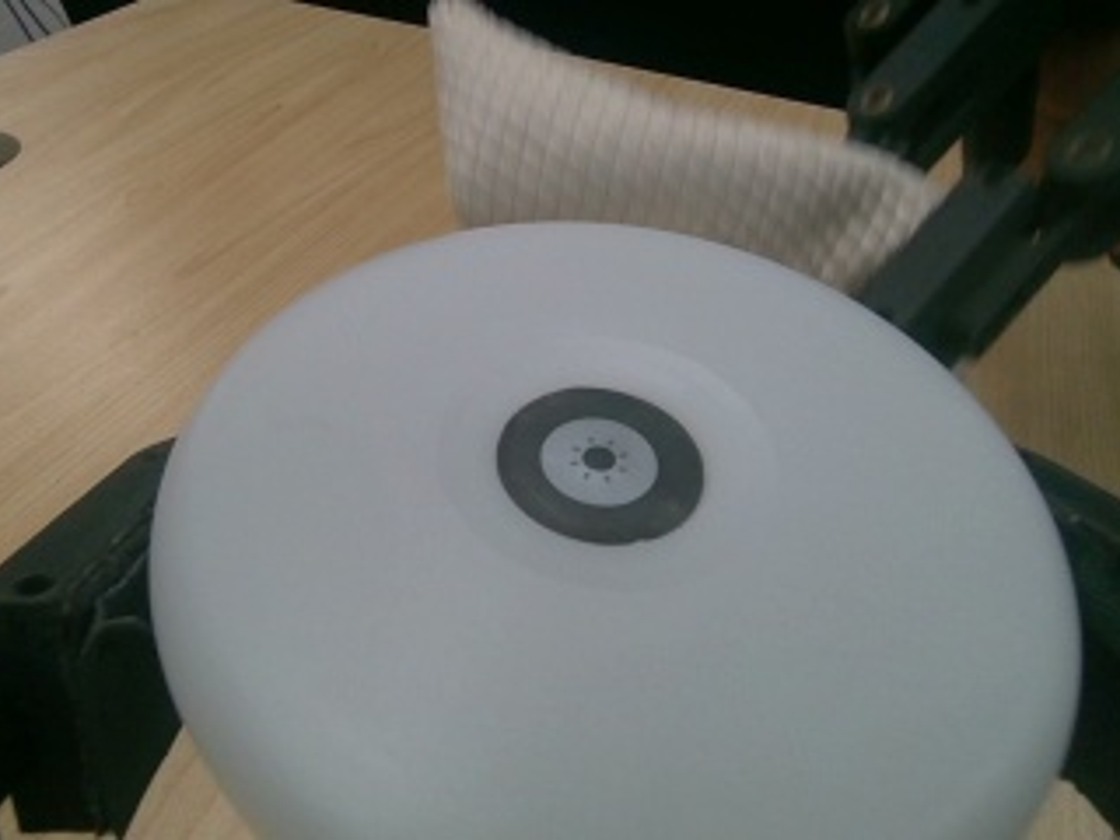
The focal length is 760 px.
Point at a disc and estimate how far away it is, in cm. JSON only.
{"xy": [614, 572], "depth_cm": 5.9}
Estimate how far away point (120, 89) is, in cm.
40.7
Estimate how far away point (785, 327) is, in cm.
8.1
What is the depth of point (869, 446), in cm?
6.9
